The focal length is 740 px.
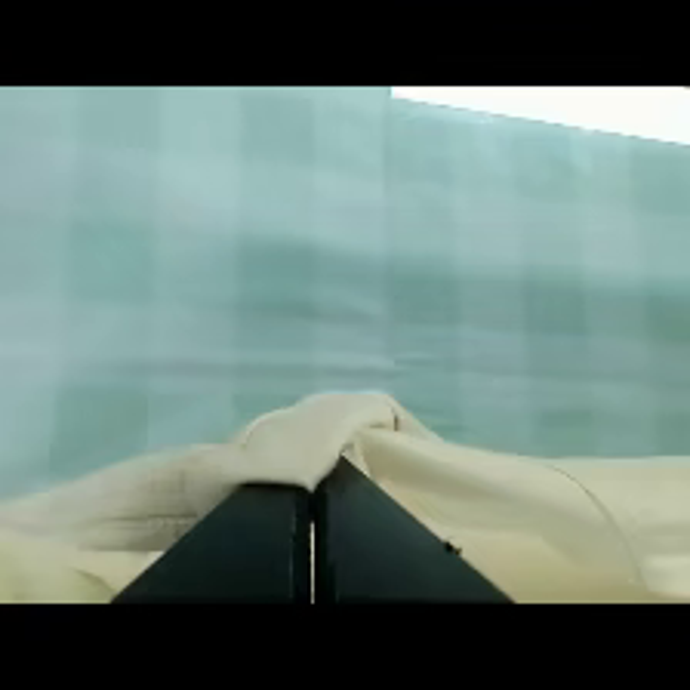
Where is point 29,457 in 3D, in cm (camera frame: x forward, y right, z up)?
(31.9, -12.6, -4.3)

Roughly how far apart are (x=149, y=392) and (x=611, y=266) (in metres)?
0.27

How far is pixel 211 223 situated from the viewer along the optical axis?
1.199ft

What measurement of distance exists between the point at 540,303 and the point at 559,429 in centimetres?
7.0

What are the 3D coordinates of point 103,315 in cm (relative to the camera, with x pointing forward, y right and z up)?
(34.1, -10.0, 1.9)

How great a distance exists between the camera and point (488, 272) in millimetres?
405

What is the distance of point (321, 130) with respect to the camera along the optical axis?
1.290ft

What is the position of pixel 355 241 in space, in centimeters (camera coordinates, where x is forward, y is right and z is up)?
(38.6, 1.8, 6.0)

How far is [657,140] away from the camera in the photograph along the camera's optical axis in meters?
0.46

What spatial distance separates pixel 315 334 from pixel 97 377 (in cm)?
10.6

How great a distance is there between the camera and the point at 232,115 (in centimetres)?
38.0

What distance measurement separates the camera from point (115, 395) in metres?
0.33

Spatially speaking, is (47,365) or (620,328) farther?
(620,328)

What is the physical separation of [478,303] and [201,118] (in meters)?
0.17

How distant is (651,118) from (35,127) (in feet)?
1.19

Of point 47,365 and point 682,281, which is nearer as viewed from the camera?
point 47,365

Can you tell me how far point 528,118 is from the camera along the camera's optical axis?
17.07 inches

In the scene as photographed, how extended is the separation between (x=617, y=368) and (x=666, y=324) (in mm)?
46

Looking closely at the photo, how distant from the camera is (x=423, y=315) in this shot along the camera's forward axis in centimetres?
38.7

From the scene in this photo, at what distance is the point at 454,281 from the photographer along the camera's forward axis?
397 millimetres

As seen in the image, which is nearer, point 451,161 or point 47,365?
point 47,365
